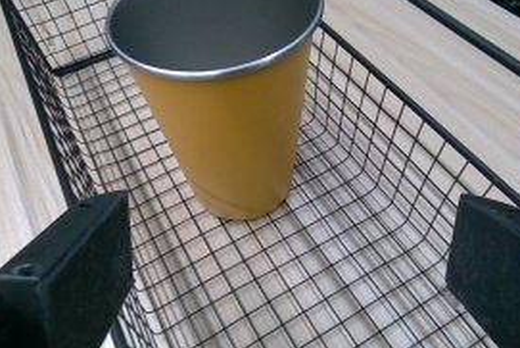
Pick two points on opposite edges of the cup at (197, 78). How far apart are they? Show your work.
Real span ≈ 7.0 cm
Endpoints: (129, 66), (303, 98)
Span in the image = √((303 - 129)² + (98 - 66)²) = 177 px
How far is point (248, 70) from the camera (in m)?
0.138
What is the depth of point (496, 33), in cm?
31.7
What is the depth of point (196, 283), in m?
0.219
